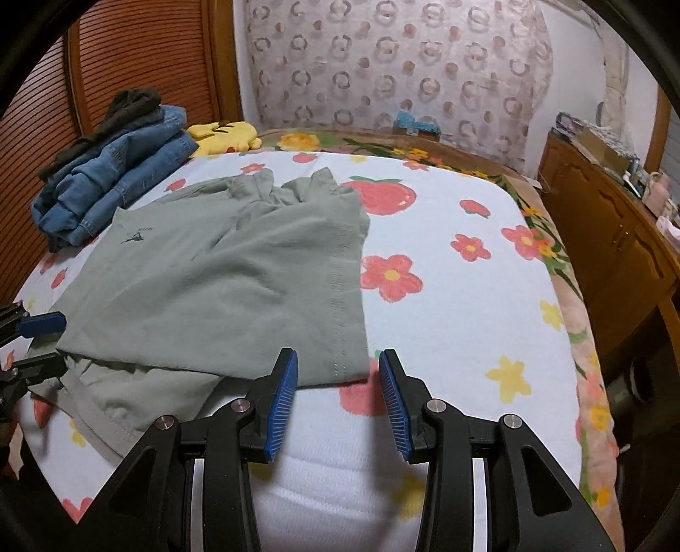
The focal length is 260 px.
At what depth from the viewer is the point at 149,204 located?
0.243m

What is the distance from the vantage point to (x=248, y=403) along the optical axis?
7.8cm

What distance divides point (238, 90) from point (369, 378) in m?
2.324

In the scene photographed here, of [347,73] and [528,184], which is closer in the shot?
[528,184]

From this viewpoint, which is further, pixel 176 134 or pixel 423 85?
pixel 423 85

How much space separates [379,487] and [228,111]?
5.036ft

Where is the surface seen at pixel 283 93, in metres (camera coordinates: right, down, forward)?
(-0.423, -1.536, 1.630)

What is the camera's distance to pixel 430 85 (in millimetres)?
1328

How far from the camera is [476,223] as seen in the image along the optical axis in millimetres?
233

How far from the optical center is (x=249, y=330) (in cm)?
14.2

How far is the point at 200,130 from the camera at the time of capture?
2.770ft

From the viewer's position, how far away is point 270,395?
0.085 metres

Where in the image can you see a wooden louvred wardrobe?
[128,64]

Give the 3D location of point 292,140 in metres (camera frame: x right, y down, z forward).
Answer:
(-0.217, -0.721, 1.128)

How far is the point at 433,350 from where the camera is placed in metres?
0.150

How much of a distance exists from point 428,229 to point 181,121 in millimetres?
389

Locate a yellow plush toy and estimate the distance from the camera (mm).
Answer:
[225, 134], 927 mm

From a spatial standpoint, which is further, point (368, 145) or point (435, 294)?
point (368, 145)

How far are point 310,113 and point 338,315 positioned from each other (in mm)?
2106
